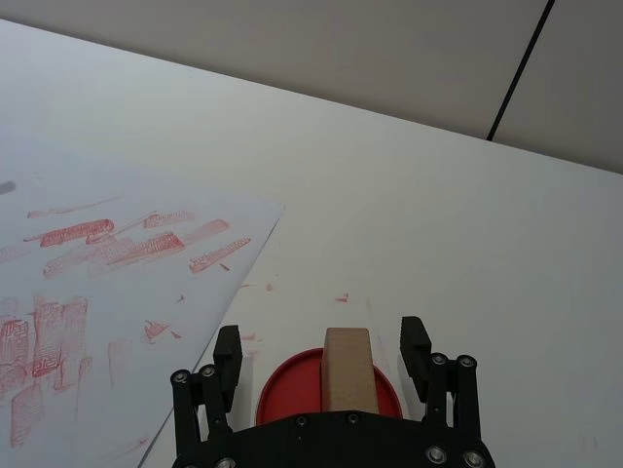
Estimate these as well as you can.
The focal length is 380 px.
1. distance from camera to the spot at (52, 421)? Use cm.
16.6 cm
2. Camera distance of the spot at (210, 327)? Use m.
0.206 m
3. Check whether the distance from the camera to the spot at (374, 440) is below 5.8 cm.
no
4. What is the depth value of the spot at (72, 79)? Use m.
0.369 m
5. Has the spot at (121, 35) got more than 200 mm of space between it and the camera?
yes
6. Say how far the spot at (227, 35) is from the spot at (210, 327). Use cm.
31.8 cm
